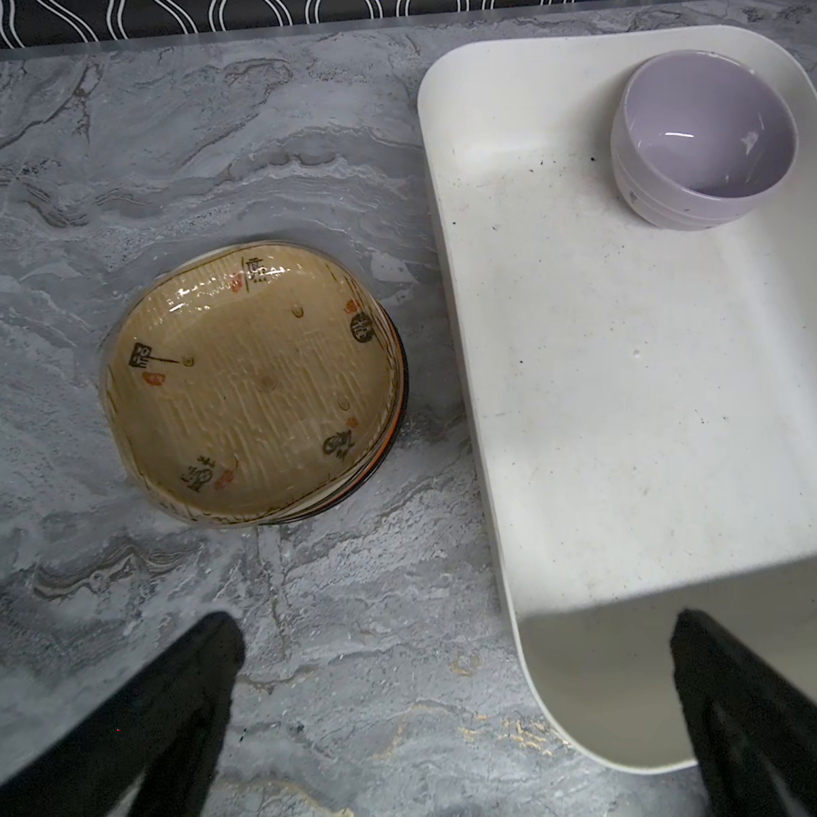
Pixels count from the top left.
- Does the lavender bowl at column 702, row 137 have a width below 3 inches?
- No.
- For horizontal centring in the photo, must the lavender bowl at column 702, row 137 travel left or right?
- Left.
